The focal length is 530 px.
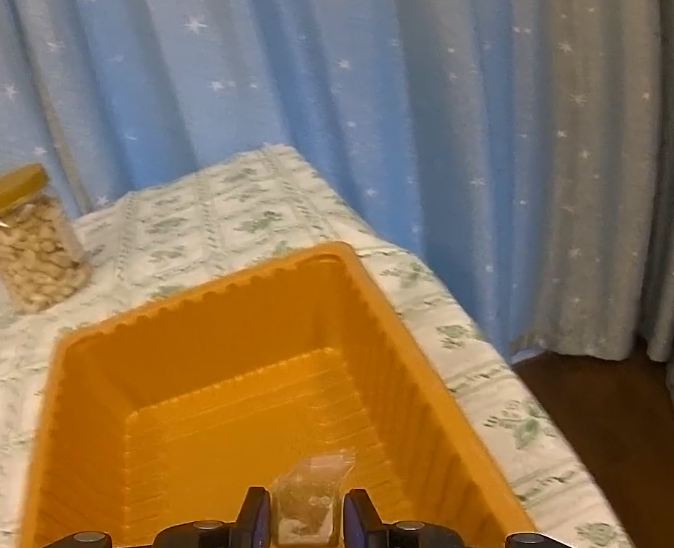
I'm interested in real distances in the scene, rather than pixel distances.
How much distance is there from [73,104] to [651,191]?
113.2 centimetres

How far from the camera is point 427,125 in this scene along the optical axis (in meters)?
0.927

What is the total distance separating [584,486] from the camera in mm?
243

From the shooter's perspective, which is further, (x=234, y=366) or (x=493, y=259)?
(x=493, y=259)

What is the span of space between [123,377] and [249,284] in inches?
4.26

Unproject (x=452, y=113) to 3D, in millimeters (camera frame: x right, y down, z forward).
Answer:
(193, -273, 873)

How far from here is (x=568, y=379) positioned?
1.306m

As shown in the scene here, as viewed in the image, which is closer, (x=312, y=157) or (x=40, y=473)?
(x=40, y=473)

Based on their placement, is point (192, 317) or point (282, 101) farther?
point (282, 101)

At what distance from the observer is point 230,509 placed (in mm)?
275

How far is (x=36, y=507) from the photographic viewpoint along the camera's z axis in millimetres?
216

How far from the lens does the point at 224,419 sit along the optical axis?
1.101 ft

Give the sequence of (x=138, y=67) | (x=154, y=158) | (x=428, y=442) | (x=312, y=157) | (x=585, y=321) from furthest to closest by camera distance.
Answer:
(x=585, y=321) → (x=312, y=157) → (x=154, y=158) → (x=138, y=67) → (x=428, y=442)

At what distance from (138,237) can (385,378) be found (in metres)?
0.435

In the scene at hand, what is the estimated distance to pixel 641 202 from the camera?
1.068 metres

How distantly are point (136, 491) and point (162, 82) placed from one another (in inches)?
26.35

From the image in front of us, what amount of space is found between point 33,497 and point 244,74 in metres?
0.684

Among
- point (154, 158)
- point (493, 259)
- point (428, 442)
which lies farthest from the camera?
point (493, 259)

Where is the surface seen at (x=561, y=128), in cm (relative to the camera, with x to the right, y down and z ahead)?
(47.5, -32.5, 106.3)

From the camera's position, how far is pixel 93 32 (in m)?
0.714

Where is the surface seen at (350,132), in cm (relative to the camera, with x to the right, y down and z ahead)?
(2.4, -24.9, 93.1)

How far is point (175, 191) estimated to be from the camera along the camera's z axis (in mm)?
731

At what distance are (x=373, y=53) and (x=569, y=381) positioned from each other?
3.082ft
